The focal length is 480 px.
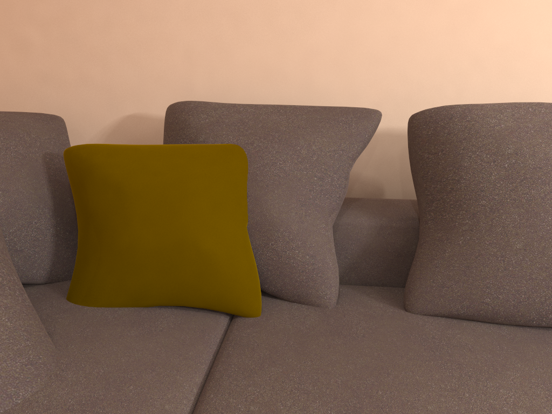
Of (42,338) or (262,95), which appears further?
(262,95)

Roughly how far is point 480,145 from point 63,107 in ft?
5.27

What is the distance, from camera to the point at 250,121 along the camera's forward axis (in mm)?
1528

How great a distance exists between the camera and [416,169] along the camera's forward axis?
142 centimetres

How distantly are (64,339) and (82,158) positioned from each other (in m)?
0.52

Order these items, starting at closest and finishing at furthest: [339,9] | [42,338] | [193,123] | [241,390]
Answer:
[241,390] → [42,338] → [193,123] → [339,9]

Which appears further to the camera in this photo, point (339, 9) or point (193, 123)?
point (339, 9)

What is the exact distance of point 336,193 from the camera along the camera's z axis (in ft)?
4.71

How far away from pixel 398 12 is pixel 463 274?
1005 millimetres

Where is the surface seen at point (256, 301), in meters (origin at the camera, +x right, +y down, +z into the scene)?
(-0.05, 0.26, 1.32)

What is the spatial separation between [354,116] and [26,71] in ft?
4.50

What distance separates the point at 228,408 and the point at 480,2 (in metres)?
1.58

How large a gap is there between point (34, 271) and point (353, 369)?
0.98 metres

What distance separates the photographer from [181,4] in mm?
1810

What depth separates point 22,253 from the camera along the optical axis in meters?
1.39

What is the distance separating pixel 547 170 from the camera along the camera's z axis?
47.6 inches

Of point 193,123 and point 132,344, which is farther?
point 193,123

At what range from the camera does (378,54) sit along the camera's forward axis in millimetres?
1779

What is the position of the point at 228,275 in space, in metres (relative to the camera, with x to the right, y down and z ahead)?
(-0.13, 0.18, 1.29)

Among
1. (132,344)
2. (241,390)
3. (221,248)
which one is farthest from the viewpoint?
(221,248)

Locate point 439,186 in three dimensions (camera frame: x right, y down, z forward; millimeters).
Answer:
(459, -58, 1342)

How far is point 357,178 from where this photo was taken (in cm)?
192

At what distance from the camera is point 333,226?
1.51 meters
